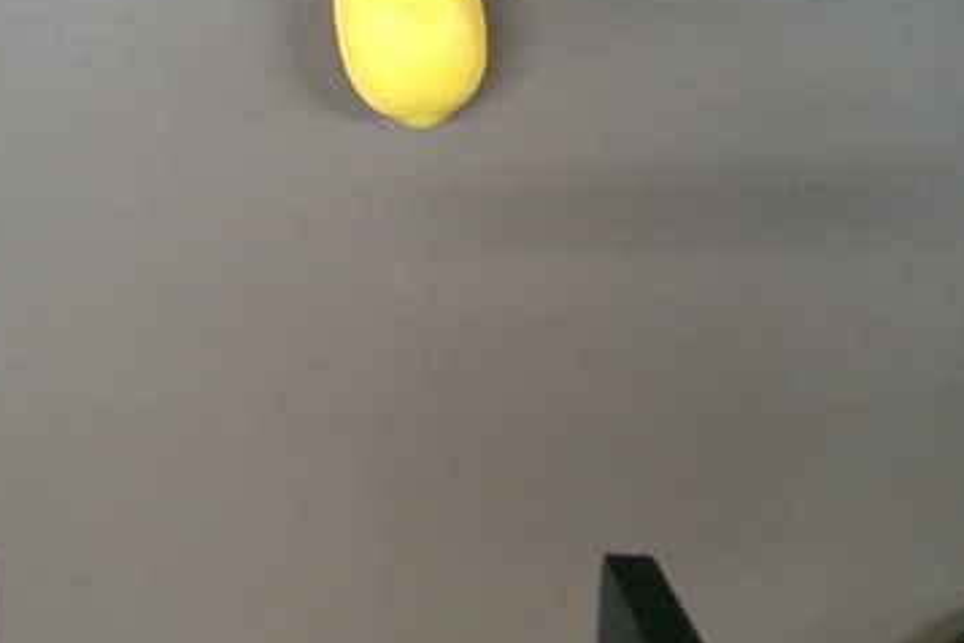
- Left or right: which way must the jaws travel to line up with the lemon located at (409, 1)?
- Right
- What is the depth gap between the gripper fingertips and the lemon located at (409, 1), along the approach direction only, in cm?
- 25.9 cm
